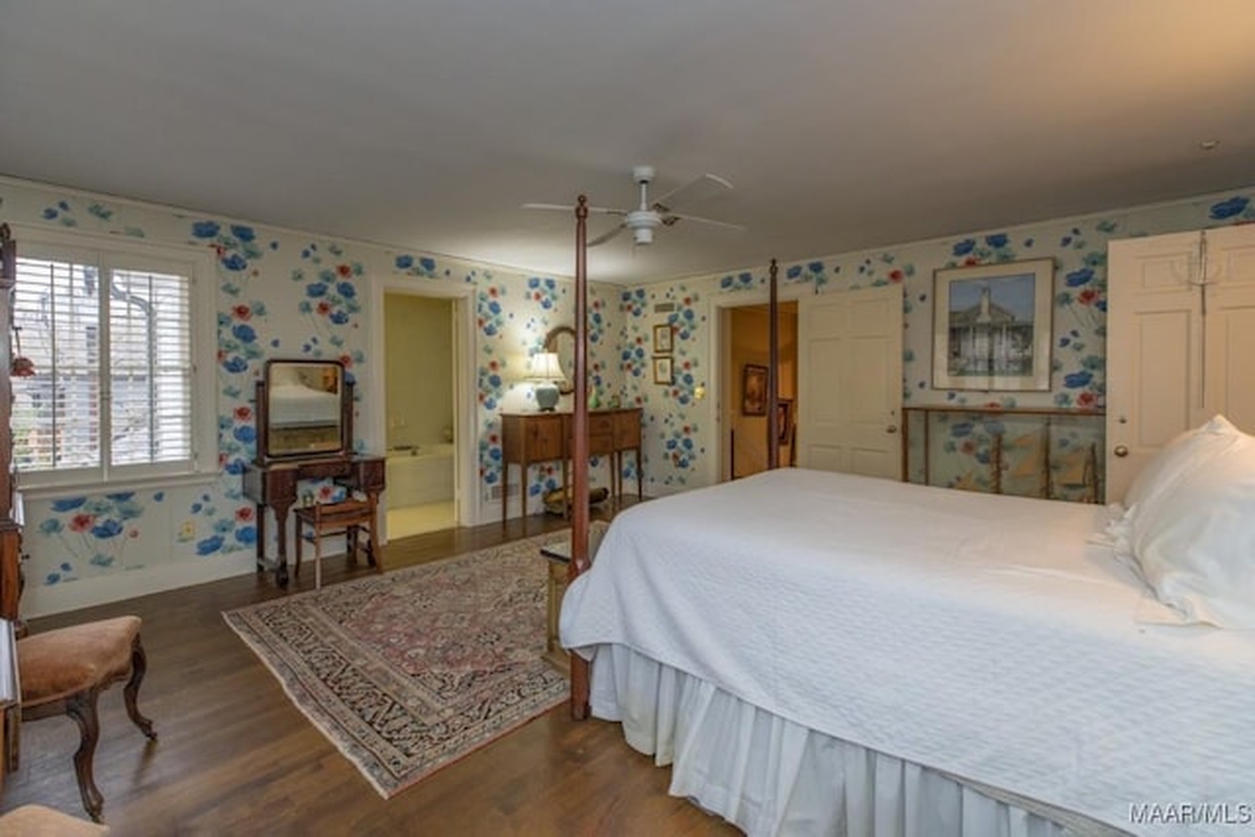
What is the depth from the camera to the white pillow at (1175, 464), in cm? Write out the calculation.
Edges: (1122, 503), (1238, 428)
True size parallel to the image plane: about 43.0 cm
Size in the image = sqrt((1238 - 1122)^2 + (503 - 428)^2) = 138 px
Focal length: about 590 px
Distance from the camera = focal length * true size / size in the image = 590 * 43.0 / 138 = 183.8 cm
